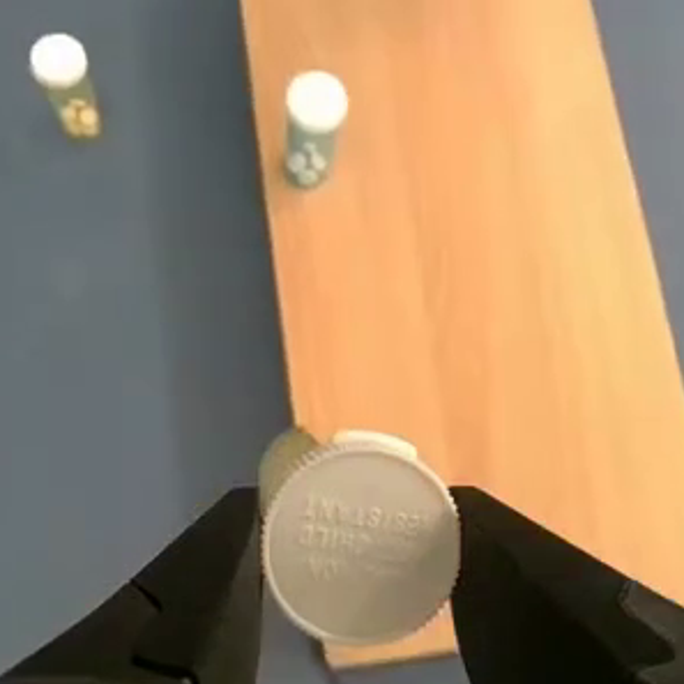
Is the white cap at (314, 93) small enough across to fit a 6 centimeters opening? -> Yes.
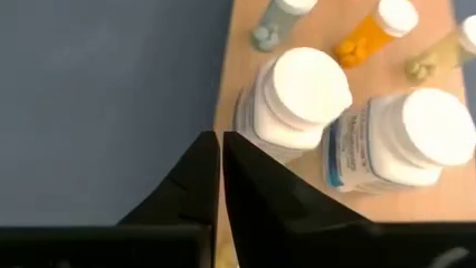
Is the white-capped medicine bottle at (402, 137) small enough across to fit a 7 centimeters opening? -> Yes.
